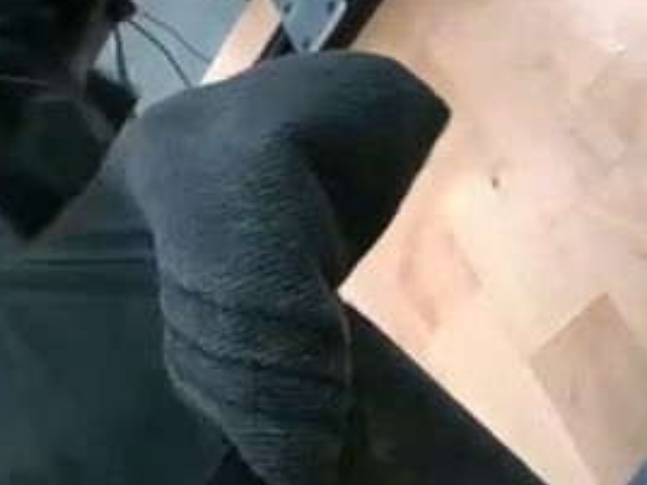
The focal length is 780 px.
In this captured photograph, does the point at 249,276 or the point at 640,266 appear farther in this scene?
the point at 640,266

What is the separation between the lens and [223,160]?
0.342 ft

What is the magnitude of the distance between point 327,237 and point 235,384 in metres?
0.023

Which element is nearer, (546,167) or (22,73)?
(22,73)

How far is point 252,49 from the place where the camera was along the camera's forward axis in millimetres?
692

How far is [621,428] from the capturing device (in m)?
0.341

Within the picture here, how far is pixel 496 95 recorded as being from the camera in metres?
0.455

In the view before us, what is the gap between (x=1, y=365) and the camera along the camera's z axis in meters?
0.138

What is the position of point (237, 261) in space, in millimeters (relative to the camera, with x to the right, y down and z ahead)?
(-11, 2, 96)

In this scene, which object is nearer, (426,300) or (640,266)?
(640,266)

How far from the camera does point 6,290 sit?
0.469ft

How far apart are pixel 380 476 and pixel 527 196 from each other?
34.9 centimetres

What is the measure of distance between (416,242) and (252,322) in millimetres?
384

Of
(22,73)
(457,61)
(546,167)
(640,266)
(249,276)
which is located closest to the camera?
(249,276)

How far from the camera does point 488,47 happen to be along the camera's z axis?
46.9cm

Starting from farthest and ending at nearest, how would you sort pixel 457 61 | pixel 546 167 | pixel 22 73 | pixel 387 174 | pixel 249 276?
pixel 457 61
pixel 546 167
pixel 22 73
pixel 387 174
pixel 249 276

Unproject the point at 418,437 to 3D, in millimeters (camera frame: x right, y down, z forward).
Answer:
(13, 27, 109)

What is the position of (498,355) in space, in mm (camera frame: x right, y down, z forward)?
(85, 57, 402)

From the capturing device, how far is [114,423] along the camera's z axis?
0.427ft

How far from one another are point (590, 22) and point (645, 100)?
0.059m

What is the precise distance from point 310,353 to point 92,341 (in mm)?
59

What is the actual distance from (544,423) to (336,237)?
0.963 feet

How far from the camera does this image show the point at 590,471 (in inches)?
13.65
